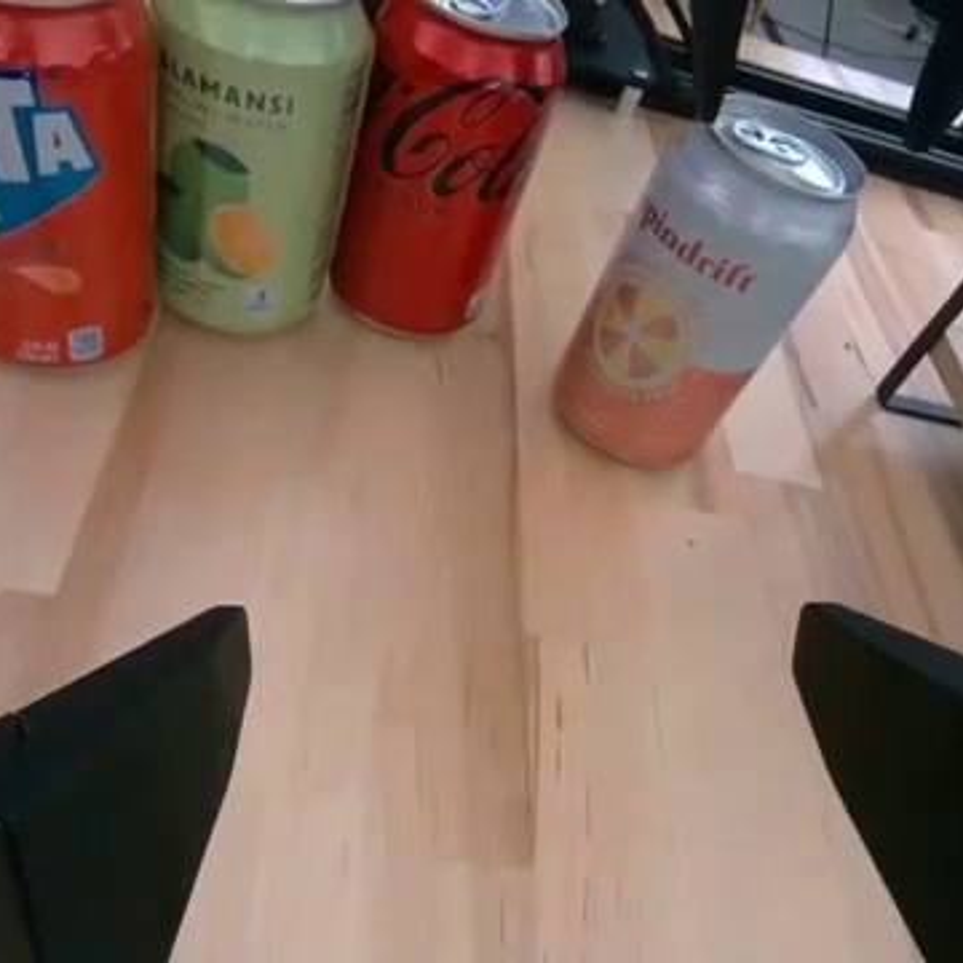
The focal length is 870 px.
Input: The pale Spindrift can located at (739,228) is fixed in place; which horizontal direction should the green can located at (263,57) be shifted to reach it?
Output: right
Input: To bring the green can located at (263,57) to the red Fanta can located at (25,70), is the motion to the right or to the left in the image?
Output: left
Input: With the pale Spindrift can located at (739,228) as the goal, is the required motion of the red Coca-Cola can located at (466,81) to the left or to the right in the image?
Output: right
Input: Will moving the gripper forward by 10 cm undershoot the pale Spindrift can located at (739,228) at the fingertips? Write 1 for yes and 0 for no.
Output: 1
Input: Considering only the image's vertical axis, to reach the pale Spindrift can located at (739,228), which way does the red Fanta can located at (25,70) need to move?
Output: down
